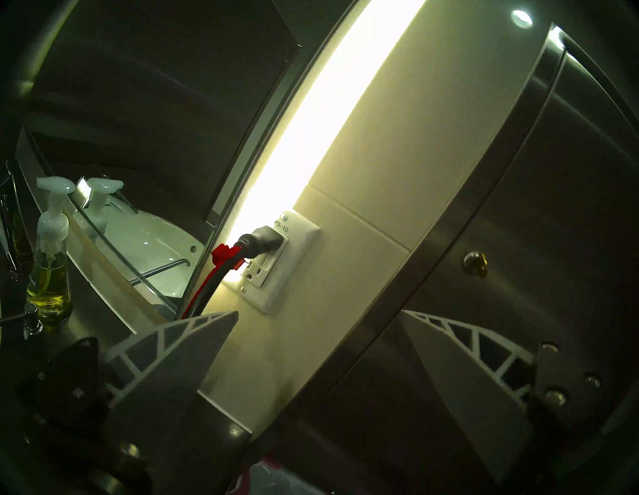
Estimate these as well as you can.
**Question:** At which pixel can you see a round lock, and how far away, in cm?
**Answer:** (473, 264), 18.8 cm

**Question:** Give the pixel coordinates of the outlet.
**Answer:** (277, 262)

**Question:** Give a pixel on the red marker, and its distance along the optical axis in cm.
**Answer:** This photo doesn't show any red marker.

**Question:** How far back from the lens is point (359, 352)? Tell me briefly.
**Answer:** Depth: 22.2 cm.

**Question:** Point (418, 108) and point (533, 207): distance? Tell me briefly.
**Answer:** Somewhere around 12.3 cm.

